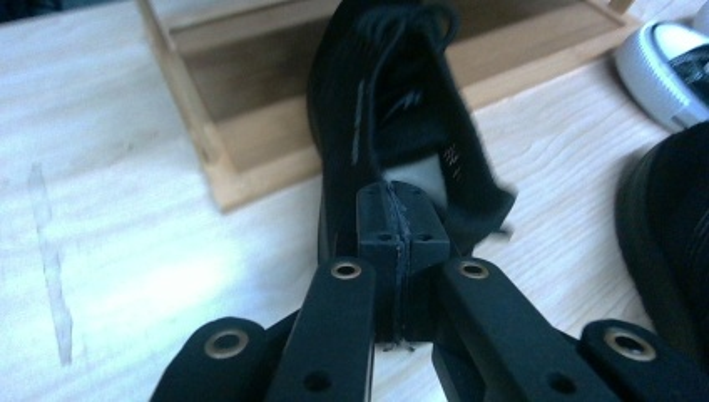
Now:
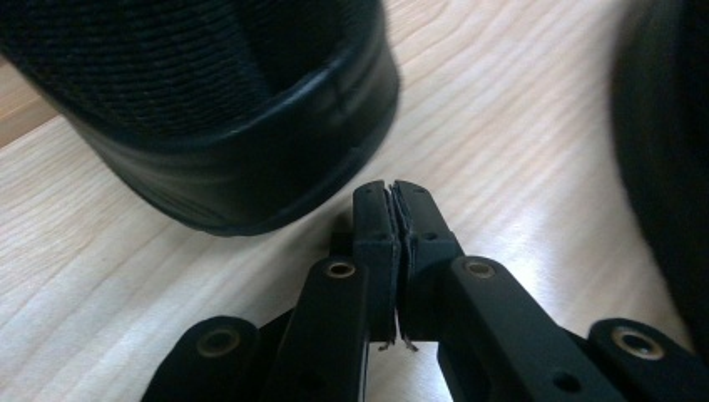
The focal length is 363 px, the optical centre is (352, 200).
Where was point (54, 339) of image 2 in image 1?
hidden
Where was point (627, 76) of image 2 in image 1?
[625, 197]
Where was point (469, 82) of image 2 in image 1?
[540, 187]
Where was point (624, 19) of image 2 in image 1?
[625, 168]
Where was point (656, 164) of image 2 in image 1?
[637, 240]
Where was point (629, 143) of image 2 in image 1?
[625, 230]
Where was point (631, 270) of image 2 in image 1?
[624, 291]
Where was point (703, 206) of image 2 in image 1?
[657, 260]
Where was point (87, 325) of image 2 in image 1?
hidden
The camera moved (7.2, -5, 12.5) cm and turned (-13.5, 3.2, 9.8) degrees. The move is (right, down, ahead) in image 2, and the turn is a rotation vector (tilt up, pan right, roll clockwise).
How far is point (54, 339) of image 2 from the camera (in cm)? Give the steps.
In image 1: hidden, so can't triangulate
Depth: about 10.7 cm
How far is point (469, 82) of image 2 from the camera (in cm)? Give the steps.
In image 1: (540, 187)
Lens distortion: small
Corrected for the turn = (540, 187) rotated by (13.5, -3.2, -9.8) degrees = (511, 70)
Shift in x = 511 - 469 = 42 px
Pixels from centre = 511 - 352 = 159 px
Depth = (focal length * move right - pixels from centre * move ahead) / shift = (363 * 7.2 - 159 * 12.5) / 42 = (2613.6 - 1987.5) / 42 = 626.1 / 42 = 14.9 cm
